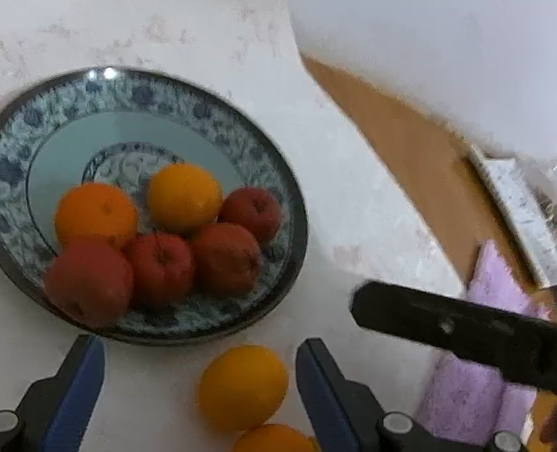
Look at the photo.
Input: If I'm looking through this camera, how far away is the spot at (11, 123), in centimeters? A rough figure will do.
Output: about 17 centimeters
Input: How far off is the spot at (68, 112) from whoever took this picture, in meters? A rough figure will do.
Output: about 0.20 meters
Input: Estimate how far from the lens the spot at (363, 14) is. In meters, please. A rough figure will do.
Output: about 0.38 meters
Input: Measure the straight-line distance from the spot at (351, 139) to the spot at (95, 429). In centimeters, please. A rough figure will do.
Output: about 30 centimeters
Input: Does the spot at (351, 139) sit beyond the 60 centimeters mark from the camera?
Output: no
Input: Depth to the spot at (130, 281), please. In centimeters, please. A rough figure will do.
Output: about 13 centimeters
